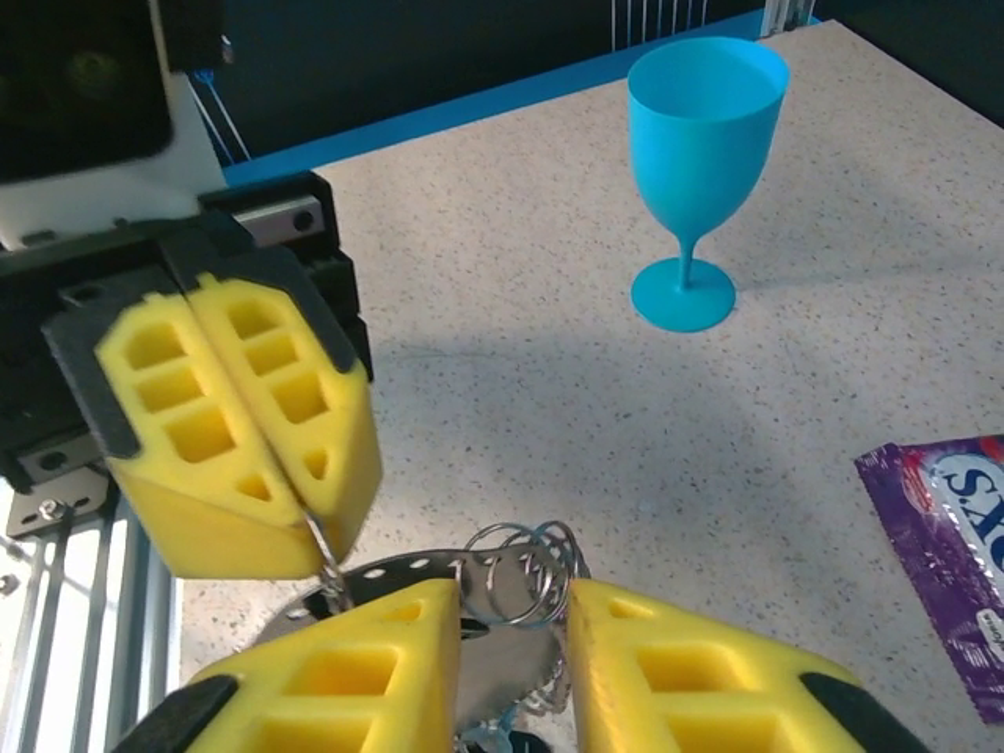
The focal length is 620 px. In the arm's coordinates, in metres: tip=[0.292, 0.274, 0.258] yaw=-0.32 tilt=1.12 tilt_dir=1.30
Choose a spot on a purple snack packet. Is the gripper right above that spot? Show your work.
Purple snack packet: pixel (957, 549)
Going straight down, the gripper lands: below the picture
Error right in the picture ≈ 0.199 m
Error up in the picture ≈ 0.090 m
Picture right, in the arm's axes = (cos(yaw), sin(yaw)) = (cos(-0.32), sin(-0.32)) = (0.949, -0.315)
Picture up, in the arm's axes = (-sin(yaw), cos(yaw)) = (0.315, 0.949)
Move = error right · picture right + error up · picture up = 0.199 · (0.949, -0.315) + 0.090 · (0.315, 0.949) = (0.217, 0.023) m
New position = tip + move = (0.292, 0.274) + (0.217, 0.023) = (0.509, 0.297) m
Length of the move = √(0.217² + 0.023²) = 0.218 m
Lined up (within 0.02 m)? 0.218 ≥ 0.02, so no
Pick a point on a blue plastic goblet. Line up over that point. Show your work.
Blue plastic goblet: pixel (703, 157)
Going straight down, the gripper lands: below the picture
Error right in the picture ≈ 0.092 m
Error up in the picture ≈ 0.257 m
Picture right, in the arm's axes = (cos(yaw), sin(yaw)) = (cos(-0.32), sin(-0.32)) = (0.949, -0.315)
Picture up, in the arm's axes = (-sin(yaw), cos(yaw)) = (0.315, 0.949)
Move = error right · picture right + error up · picture up = 0.092 · (0.949, -0.315) + 0.257 · (0.315, 0.949) = (0.168, 0.215) m
New position = tip + move = (0.292, 0.274) + (0.168, 0.215) = (0.460, 0.489) m
Length of the move = √(0.168² + 0.215²) = 0.273 m
Lined up already (within 0.02 m)? 0.273 ≥ 0.02, so no
